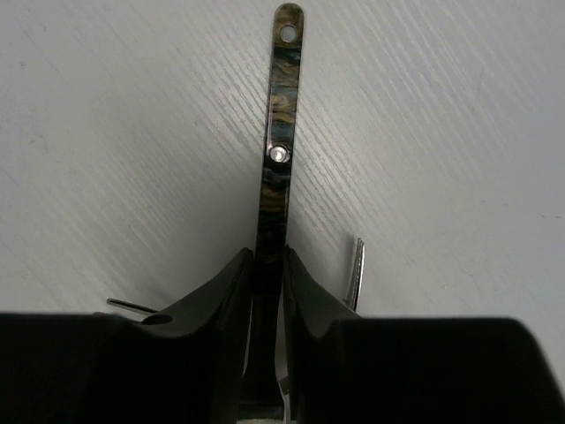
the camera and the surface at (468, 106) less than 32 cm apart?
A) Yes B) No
A) Yes
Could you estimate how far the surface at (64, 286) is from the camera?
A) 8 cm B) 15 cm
B) 15 cm
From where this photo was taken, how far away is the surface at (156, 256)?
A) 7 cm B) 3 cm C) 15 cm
C) 15 cm
